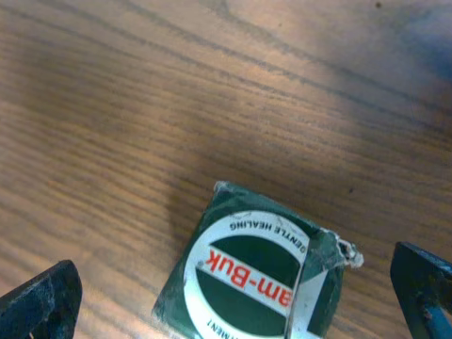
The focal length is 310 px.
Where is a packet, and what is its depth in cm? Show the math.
Position in the image: (252, 287)
Edge pixels: (186, 246), (330, 320)
Size in the image = sqrt((330 - 186)**2 + (320 - 246)**2) = 162 px
True size ~ 6.1 cm
Distance = focal length * true size / size in the image = 310 * 6.1 / 162 = 11.7 cm
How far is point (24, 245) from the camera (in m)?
0.161
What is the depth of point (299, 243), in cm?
11.7
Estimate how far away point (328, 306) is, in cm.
11.1
